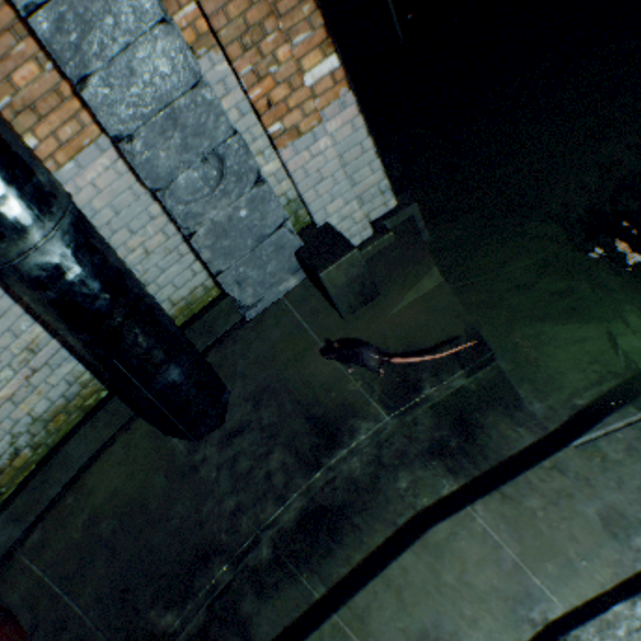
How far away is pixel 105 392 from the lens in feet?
14.1

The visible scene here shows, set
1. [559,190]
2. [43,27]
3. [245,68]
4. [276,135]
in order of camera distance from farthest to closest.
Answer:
[559,190]
[276,135]
[245,68]
[43,27]

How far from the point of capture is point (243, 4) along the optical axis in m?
3.60

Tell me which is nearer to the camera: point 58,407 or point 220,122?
point 220,122

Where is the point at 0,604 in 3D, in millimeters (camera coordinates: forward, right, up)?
(3714, -2216, -1972)

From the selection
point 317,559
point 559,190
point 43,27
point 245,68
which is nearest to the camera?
point 43,27

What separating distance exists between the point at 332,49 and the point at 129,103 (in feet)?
4.67

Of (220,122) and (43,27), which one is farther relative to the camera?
(220,122)

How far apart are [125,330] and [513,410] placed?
2.39 meters

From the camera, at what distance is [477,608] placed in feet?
9.94

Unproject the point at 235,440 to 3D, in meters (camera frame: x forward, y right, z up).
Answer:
(4.19, -0.63, -0.87)

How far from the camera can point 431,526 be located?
3415mm

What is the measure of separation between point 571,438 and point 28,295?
10.4 feet

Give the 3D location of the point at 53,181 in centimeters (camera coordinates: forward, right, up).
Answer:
(314, -147, 75)

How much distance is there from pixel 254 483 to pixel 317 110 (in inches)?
99.4

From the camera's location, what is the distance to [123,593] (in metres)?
3.69

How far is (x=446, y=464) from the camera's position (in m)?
3.65

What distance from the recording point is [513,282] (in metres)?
4.52

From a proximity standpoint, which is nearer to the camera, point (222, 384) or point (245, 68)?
point (245, 68)

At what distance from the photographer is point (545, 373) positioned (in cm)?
388

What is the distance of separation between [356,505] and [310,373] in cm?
105

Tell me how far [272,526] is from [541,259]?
268 centimetres

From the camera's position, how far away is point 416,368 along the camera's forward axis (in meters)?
4.08
